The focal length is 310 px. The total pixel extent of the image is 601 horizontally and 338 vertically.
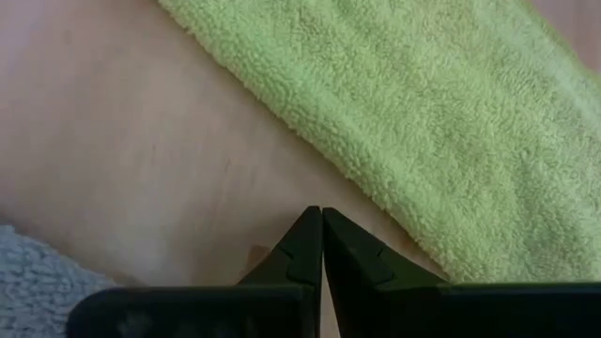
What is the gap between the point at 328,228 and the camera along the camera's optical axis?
8.8 cm

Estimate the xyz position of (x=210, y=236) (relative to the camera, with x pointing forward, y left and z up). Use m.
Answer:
(0.103, 0.030, -0.022)

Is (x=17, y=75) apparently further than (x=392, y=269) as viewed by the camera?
Yes

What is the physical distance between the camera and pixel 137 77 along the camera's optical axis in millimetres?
106

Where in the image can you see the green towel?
[423, 122]

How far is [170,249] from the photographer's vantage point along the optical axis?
9.9 cm

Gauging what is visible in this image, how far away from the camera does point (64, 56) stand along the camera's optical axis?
10.1 centimetres

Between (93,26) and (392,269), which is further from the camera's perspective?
(93,26)

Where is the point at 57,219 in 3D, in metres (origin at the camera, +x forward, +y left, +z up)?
(0.091, 0.073, -0.015)

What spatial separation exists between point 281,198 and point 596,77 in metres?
0.184

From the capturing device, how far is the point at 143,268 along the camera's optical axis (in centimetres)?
9.5

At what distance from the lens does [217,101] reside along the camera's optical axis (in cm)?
11.4

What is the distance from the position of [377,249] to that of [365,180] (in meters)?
0.051

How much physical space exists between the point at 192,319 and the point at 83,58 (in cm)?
10.7

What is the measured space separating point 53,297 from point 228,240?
51 millimetres

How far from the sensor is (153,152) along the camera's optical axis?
4.08 inches

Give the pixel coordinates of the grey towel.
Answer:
(38, 272)

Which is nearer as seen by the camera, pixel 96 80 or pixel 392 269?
pixel 392 269

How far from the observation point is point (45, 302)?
85mm
